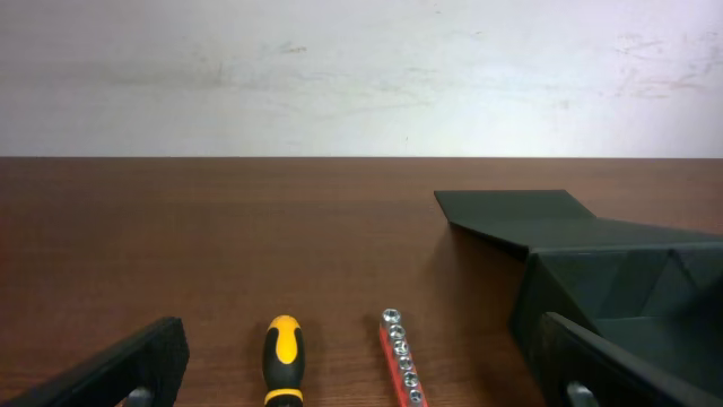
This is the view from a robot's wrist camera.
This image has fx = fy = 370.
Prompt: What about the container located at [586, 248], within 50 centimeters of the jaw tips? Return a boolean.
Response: True

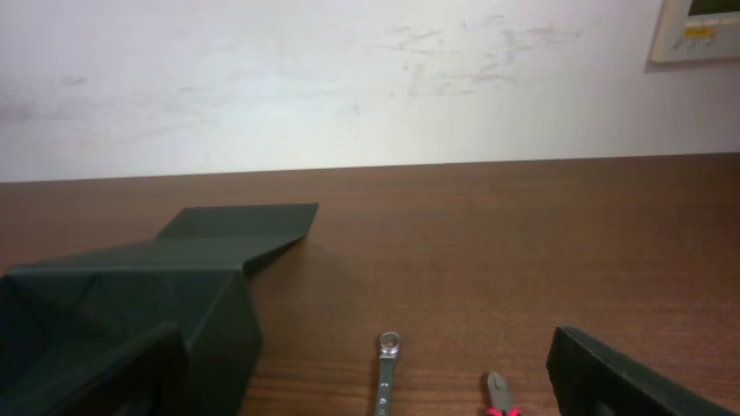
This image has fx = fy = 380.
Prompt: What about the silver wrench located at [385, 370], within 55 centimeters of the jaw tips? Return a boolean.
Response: True

